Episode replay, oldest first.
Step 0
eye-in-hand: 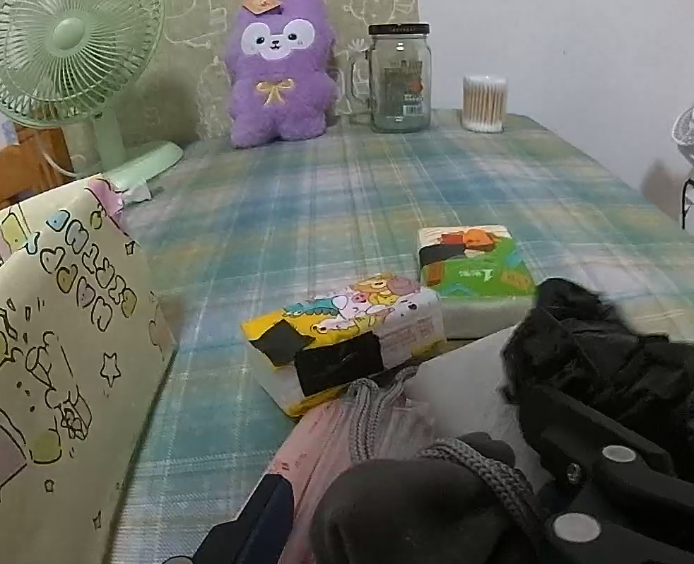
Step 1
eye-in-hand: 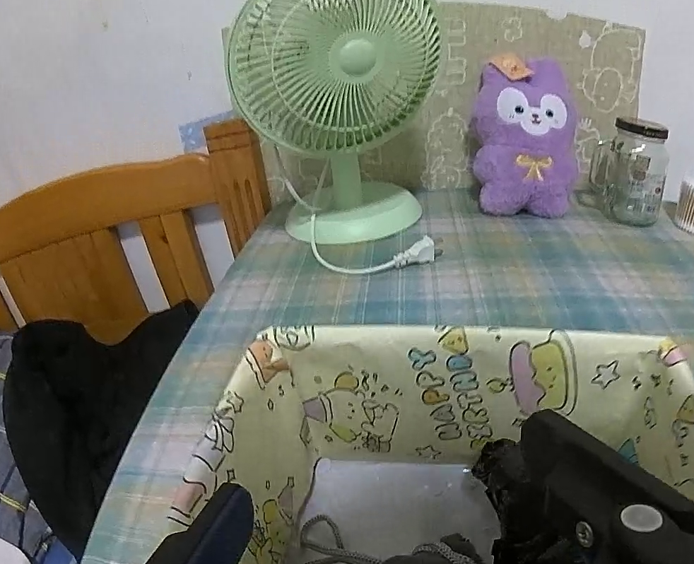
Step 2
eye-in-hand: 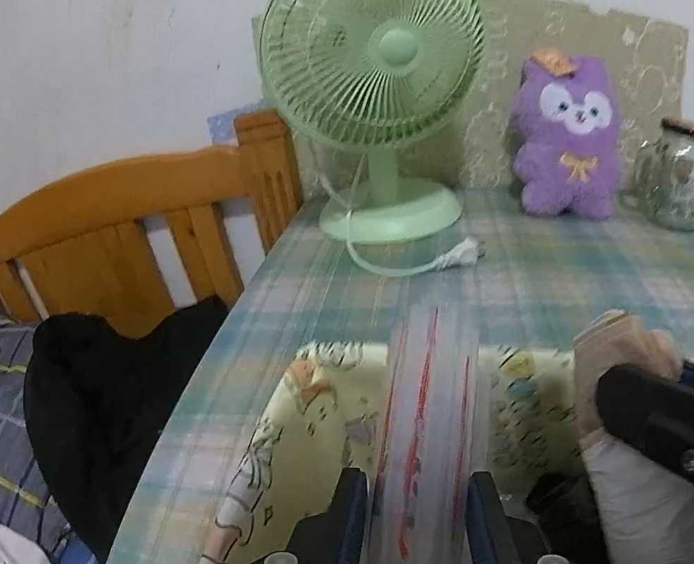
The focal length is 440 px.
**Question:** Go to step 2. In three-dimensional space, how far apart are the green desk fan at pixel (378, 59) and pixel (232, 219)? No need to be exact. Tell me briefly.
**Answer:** It comes to 16 inches.

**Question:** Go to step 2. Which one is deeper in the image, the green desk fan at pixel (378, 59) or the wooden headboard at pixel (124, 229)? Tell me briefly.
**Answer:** The wooden headboard is further away.

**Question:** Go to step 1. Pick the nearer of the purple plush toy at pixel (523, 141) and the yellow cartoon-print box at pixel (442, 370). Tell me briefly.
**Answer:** Closer: the yellow cartoon-print box

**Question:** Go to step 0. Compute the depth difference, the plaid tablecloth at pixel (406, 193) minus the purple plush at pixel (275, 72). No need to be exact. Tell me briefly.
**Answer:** Depth difference is -5 inches.

